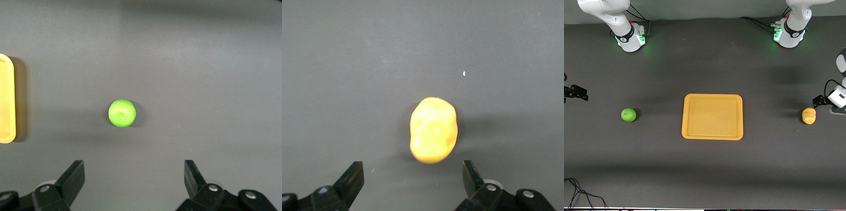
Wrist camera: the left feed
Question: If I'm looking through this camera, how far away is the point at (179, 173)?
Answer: 559 millimetres

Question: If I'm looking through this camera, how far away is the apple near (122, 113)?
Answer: 449 millimetres

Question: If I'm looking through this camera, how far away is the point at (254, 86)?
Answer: 495 millimetres

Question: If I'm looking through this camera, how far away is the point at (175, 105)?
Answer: 512 millimetres

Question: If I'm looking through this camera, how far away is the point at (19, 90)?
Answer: 511 millimetres

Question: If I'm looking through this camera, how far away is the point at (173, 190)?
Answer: 573 millimetres

